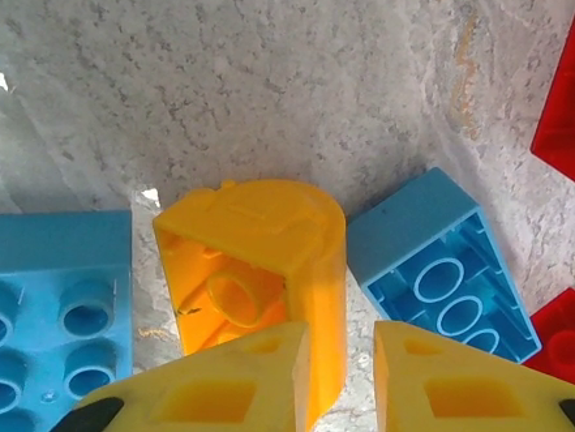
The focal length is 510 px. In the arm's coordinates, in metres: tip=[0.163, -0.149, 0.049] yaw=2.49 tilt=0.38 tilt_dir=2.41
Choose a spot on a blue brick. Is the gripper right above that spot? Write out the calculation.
Blue brick: at (28, 325)
Spot straight below the gripper: (328, 324)
Gap right in the image ≈ -0.053 m
Gap up in the image ≈ 0.004 m
Image right, in the arm's axes = (cos(yaw), sin(yaw)) = (cos(2.49), sin(2.49)) = (-0.795, 0.606)
Image up, in the arm's axes = (-sin(yaw), cos(yaw)) = (-0.606, -0.795)
Move = gap right × image right + gap up × image up = -0.053 × (-0.795, 0.606) + 0.004 × (-0.606, -0.795) = (0.040, -0.035) m
Target = tip + move = (0.163, -0.149) + (0.040, -0.035) = (0.203, -0.184) m
Distance to move = √(0.040² + (-0.035)²) = 0.053 m
Lined up (within 0.02 m)? 0.053 ≥ 0.02, so no
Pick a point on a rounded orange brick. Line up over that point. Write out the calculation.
Rounded orange brick: at (256, 273)
Spot straight below the gripper: (328, 324)
Gap right in the image ≈ -0.012 m
Gap up in the image ≈ 0.012 m
Image right, in the arm's axes = (cos(yaw), sin(yaw)) = (cos(2.49), sin(2.49)) = (-0.795, 0.606)
Image up, in the arm's axes = (-sin(yaw), cos(yaw)) = (-0.606, -0.795)
Move = gap right × image right + gap up × image up = -0.012 × (-0.795, 0.606) + 0.012 × (-0.606, -0.795) = (0.002, -0.017) m
Target = tip + move = (0.163, -0.149) + (0.002, -0.017) = (0.165, -0.166) m
Distance to move = √(0.002² + (-0.017)²) = 0.017 m
Lined up already (within 0.02 m)? 0.017 < 0.02, so yes
